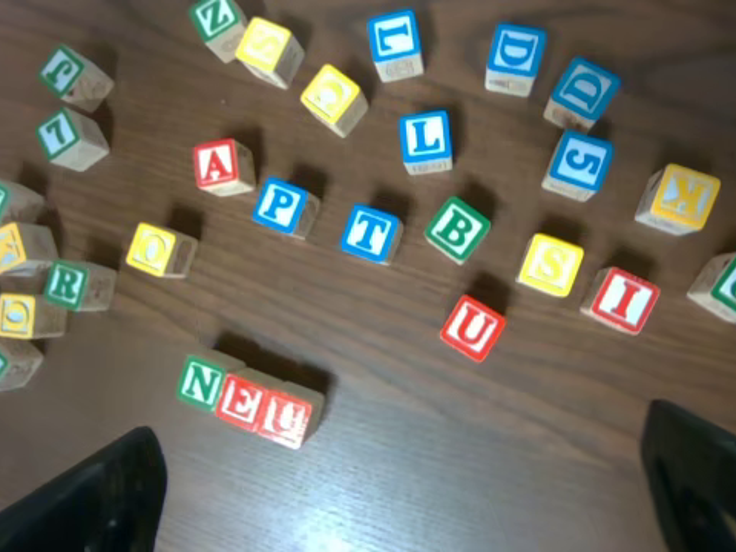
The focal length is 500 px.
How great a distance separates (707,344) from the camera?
29.4 centimetres

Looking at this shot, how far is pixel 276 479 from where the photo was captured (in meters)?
0.35

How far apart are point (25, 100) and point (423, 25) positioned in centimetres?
31.8

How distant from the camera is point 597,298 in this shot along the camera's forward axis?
0.922 feet

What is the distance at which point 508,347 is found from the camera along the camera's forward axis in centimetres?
31.8

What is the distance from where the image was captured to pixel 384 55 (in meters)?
0.31

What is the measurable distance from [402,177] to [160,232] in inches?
6.58

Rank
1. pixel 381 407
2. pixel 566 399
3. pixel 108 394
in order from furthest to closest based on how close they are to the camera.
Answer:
pixel 108 394 > pixel 381 407 > pixel 566 399

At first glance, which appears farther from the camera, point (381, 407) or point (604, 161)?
point (381, 407)

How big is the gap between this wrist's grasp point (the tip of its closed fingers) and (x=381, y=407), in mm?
244

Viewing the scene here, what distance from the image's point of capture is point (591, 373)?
307mm

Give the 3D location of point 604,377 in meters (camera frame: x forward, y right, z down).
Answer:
(0.305, 0.148, 0.064)

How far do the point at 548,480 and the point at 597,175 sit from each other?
0.19 meters

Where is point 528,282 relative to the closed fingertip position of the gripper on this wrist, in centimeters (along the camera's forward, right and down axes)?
(19.5, 9.1, -3.0)

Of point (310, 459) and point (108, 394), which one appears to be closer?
point (310, 459)

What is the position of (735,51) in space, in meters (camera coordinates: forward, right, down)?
(0.298, 0.229, -0.140)

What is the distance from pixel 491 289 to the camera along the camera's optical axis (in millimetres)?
322

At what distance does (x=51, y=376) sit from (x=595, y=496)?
1.298 ft

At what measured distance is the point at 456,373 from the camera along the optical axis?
1.063 feet

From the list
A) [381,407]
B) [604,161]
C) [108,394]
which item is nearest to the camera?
[604,161]

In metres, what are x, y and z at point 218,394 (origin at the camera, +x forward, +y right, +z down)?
(0.325, -0.096, 0.077)

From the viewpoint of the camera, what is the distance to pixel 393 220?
30.7 centimetres

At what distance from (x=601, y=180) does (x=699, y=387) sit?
5.54 inches

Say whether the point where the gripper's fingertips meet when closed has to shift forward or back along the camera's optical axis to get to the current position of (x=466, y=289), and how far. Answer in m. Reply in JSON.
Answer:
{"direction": "forward", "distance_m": 0.230}

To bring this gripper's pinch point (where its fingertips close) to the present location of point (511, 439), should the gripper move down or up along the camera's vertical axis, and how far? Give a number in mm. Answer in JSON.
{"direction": "down", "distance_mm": 70}

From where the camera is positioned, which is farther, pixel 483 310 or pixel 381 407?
pixel 381 407

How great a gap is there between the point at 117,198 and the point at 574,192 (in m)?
0.33
